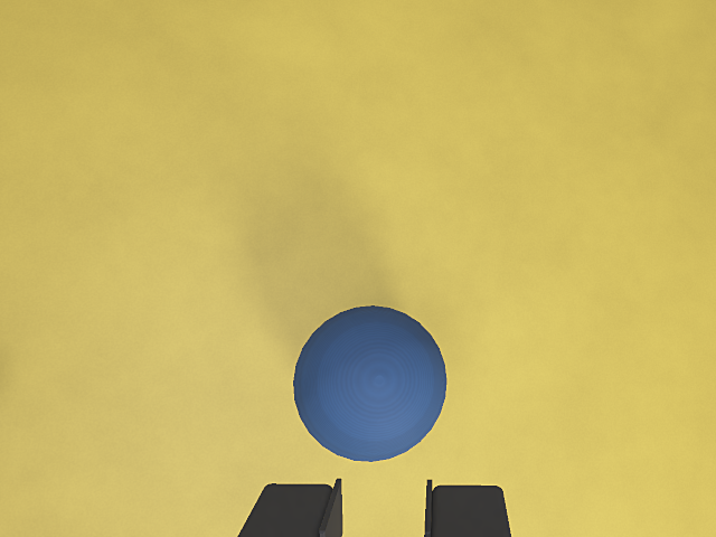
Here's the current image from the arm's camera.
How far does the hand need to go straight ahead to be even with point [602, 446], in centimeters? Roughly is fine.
14

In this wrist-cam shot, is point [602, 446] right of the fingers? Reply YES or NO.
YES

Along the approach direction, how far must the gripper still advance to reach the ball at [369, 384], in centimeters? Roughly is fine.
8

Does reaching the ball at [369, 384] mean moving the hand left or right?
left

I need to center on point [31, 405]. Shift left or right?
left

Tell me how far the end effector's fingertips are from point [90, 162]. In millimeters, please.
207

